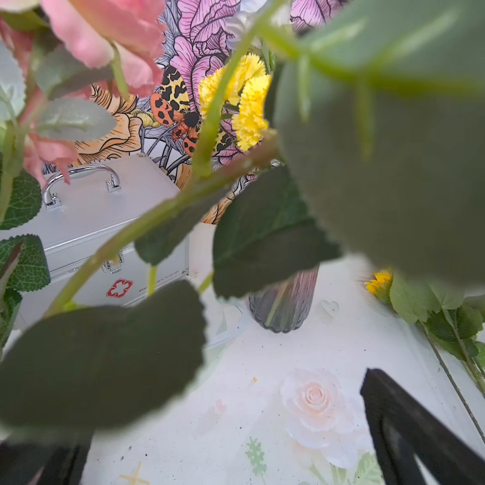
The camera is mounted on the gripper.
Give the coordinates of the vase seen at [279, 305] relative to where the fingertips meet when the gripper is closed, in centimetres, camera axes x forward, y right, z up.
[31.5, 6.7, -5.0]
